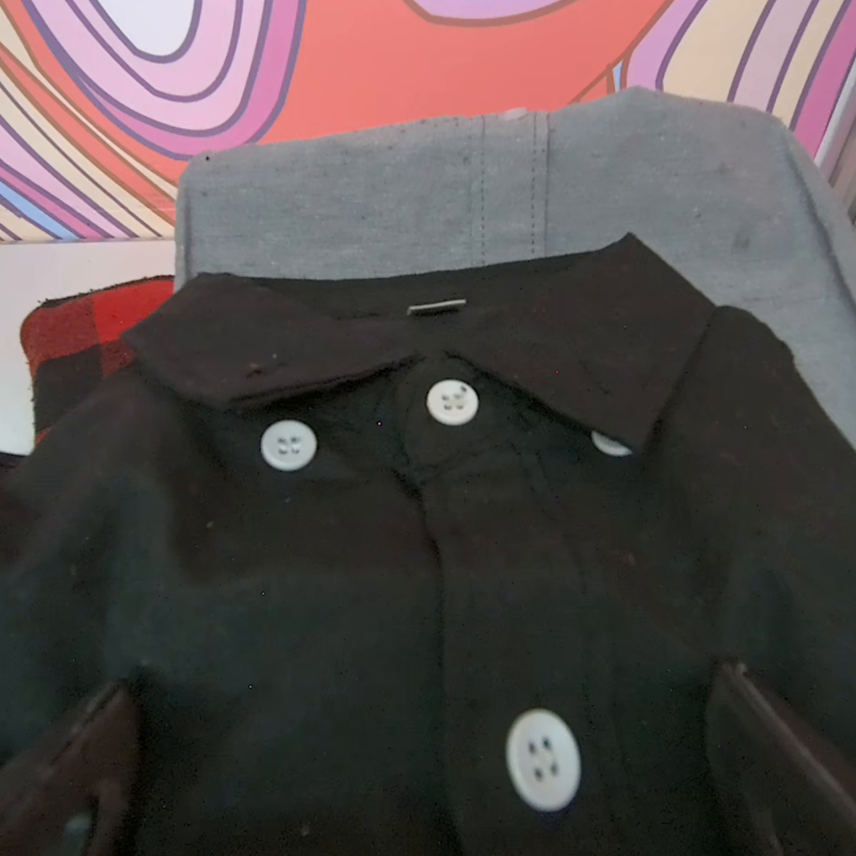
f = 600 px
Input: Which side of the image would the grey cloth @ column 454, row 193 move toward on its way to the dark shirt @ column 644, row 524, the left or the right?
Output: right
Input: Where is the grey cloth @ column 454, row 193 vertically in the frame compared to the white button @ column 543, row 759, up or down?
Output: up
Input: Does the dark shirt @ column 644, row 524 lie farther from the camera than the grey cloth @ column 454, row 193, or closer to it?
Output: closer
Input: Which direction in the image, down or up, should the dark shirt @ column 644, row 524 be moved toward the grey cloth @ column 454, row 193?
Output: up
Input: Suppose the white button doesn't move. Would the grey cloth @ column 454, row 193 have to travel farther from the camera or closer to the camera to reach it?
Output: closer
